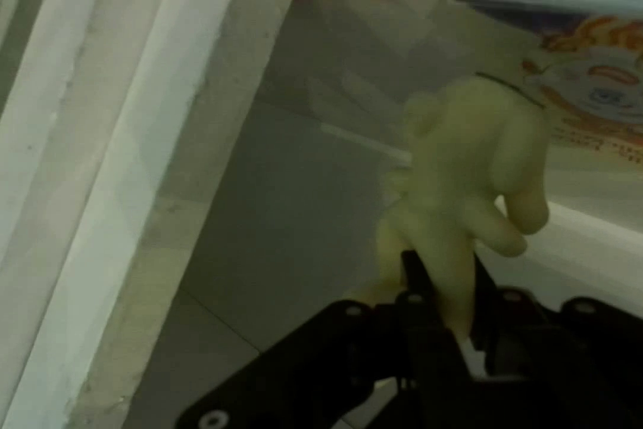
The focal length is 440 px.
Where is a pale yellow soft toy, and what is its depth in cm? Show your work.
Position in the image: (450, 160)
Edge pixels: (439, 292), (500, 82)
Apparent size = sqrt((500 - 439)^2 + (292 - 82)^2) = 219 px
Real size: about 6.7 cm
Depth = focal length * real size / apparent size = 440 * 6.7 / 219 = 13.5 cm
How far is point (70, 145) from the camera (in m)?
0.18
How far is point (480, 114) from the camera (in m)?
0.13
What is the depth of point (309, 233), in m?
0.59
